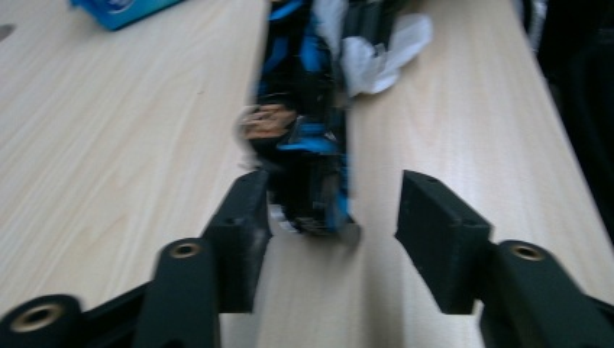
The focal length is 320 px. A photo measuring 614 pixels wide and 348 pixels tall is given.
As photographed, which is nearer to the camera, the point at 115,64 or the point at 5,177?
the point at 5,177

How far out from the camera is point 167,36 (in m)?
0.285

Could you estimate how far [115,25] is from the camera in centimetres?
30.1

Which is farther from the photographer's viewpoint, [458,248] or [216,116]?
[216,116]

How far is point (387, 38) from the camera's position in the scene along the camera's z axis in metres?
0.176

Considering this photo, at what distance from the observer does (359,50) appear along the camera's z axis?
6.56 inches

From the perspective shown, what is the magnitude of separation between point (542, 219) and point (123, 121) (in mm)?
263

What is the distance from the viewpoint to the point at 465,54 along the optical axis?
20.8cm

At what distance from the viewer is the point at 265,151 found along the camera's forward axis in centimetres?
10.5

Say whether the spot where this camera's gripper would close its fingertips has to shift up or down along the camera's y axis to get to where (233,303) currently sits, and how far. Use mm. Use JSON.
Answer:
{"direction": "down", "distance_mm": 22}

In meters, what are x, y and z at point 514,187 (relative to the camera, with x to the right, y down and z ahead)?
(0.101, 0.007, 0.151)

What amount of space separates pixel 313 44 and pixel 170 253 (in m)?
0.121

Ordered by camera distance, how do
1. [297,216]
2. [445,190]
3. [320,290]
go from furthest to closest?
[320,290] > [297,216] > [445,190]

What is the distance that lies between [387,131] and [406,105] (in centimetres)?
2.3

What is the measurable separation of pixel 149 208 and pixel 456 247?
16.7 centimetres

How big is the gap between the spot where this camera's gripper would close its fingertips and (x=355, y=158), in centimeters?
6.8

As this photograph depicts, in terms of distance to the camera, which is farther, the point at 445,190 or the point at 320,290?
the point at 320,290

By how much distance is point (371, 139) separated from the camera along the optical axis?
0.182 metres

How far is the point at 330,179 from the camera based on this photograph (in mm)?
112

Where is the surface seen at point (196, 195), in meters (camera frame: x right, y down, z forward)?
(-0.064, 0.012, 0.181)

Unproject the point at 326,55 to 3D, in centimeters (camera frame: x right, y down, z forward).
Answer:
(0.9, -5.7, 15.0)

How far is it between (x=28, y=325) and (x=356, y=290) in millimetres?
113

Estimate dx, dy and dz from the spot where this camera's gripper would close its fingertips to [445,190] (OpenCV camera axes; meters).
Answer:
(0.027, -0.003, -0.030)

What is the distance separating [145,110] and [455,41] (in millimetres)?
227

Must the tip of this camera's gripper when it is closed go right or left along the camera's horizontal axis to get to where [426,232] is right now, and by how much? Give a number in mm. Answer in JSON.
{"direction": "right", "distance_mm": 22}

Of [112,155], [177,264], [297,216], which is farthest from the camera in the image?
[112,155]

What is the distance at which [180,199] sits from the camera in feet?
0.595
